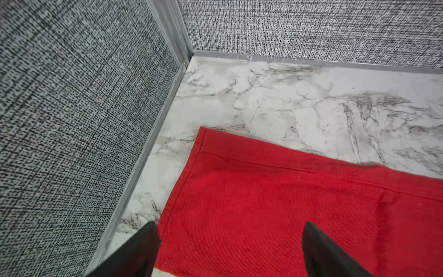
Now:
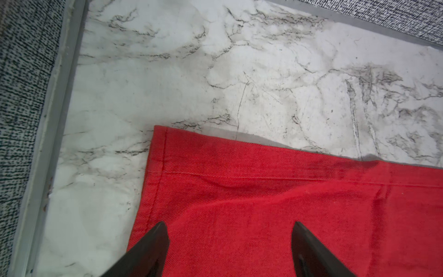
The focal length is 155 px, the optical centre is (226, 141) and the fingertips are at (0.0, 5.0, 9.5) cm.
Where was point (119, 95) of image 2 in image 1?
[187, 113]
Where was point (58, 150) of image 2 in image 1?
[156, 136]
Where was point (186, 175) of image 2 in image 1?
[212, 154]
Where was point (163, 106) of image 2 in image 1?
[207, 118]
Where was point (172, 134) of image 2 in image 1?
[208, 131]
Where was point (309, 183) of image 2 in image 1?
[301, 173]
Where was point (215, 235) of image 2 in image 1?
[224, 196]
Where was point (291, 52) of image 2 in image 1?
[293, 88]
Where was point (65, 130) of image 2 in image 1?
[161, 128]
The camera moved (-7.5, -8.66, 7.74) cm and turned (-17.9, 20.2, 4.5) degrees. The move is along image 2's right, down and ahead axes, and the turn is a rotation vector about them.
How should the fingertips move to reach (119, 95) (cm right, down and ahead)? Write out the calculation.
Same point in image 1: (187, 113)
Lens distortion: small
Without the rotation = (187, 113) rotated by (17.9, -20.2, -4.5) degrees = (104, 53)
Disparity in y = 53 - 95 = -42 px
Pixels from centre = 53 - 141 = -88 px
Depth = (focal length × move down - pixels from centre × move ahead) / disparity = (155 × (-8.66) - (-88) × 7.74) / (-42) = (-1342.3 - (-681.12)) / (-42) = -661.18 / (-42) = 15.7 cm
Right of the camera ≈ -10.9 cm
Down from the camera ≈ -4.3 cm
Offset = (right, down, depth) - fingertips = (-10.9, -4.3, 15.7) - (0.0, 5.0, 9.5) = (-10.9, -9.3, 6.2) cm
Between the fingers? no
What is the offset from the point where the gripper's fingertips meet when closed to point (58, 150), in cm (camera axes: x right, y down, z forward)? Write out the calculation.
Same point in image 1: (156, 136)
Lens distortion: small
Without the rotation = (156, 136) rotated by (17.9, -20.2, -4.5) degrees = (62, 86)
Disparity in y = 86 - 150 = -64 px
Pixels from centre = 86 - 141 = -55 px
Depth = (focal length × move down - pixels from centre × move ahead) / disparity = (155 × (-8.66) - (-55) × 7.74) / (-64) = (-1342.3 - (-425.7)) / (-64) = -916.6 / (-64) = 14.3 cm
Right of the camera = (x - centre x) × depth / focal length = (58 - 226) × 14.3 / 155 = -15.5 cm
Down from the camera = (y - centre y) × depth / focal length = (150 - 141) × 14.3 / 155 = 0.8 cm
Offset = (right, down, depth) - fingertips = (-15.5, 0.8, 14.3) - (0.0, 5.0, 9.5) = (-15.5, -4.2, 4.8) cm
Between the fingers? no
